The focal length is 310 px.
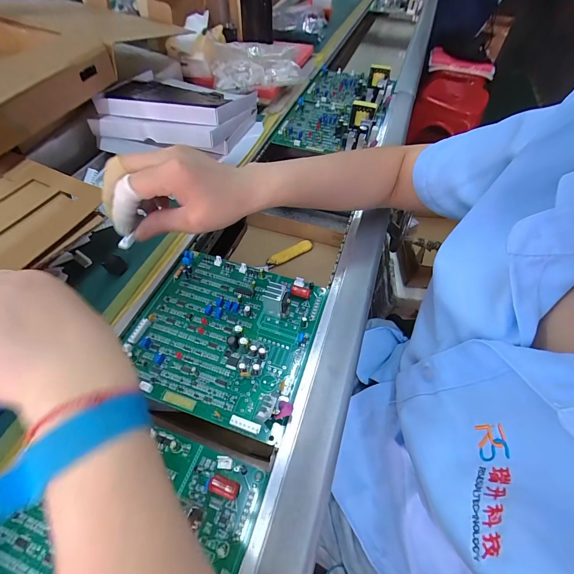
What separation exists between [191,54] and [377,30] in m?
1.249

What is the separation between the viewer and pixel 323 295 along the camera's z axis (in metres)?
0.361

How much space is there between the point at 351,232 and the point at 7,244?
382 millimetres

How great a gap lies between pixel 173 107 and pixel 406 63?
26.72 inches

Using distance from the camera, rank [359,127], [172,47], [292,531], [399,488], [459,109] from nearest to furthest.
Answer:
[292,531] → [399,488] → [359,127] → [172,47] → [459,109]

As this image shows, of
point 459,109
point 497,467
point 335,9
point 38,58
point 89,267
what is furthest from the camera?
point 459,109

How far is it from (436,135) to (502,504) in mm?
1810

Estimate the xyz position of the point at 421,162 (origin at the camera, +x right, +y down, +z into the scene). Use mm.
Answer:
(143, -133, 329)

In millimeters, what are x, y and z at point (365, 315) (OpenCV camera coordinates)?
(87, 31, 341)

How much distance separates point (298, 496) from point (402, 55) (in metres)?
1.960

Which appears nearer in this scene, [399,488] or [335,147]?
[399,488]

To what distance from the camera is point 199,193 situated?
24.7cm

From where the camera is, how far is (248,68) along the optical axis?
629 mm

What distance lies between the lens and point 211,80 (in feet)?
2.166

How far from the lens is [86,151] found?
486 millimetres

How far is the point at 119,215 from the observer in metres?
0.246

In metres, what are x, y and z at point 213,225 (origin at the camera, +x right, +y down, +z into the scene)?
(-0.064, -0.054, 0.270)

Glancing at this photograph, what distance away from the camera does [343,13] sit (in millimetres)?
1150

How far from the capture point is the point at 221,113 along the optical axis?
434 mm

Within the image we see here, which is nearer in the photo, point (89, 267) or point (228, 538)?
point (228, 538)

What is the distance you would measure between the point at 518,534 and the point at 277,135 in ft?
1.979

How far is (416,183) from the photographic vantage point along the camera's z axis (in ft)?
1.095

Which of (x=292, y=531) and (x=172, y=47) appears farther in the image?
(x=172, y=47)
